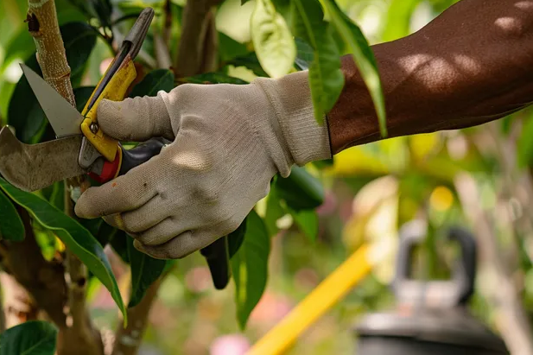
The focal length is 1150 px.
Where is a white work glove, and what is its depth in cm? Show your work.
Location: (205, 160)
Endpoints: (80, 217), (310, 101)
Apparent size = √((310 − 80)² + (217 − 101)²) = 258 px
True size ≈ 21.2 cm
Depth = focal length × true size / apparent size = 1150 × 21.2 / 258 = 94.5 cm
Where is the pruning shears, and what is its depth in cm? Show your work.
Location: (88, 140)
Endpoints: (21, 65), (228, 267)
Apparent size = √((228 − 21)² + (267 − 65)²) = 289 px
True size ≈ 23.0 cm
Depth = focal length × true size / apparent size = 1150 × 23.0 / 289 = 91.5 cm
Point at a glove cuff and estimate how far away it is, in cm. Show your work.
Location: (297, 117)
Endpoints: (280, 78), (314, 160)
Apparent size = √((314 − 280)² + (160 − 78)²) = 89 px
True size ≈ 7.5 cm
Depth = focal length × true size / apparent size = 1150 × 7.5 / 89 = 96.9 cm
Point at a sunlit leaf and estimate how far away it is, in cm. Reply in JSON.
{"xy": [66, 235], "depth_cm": 87.6}
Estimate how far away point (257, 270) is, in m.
1.134
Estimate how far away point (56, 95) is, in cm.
87.9
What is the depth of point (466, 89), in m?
0.932
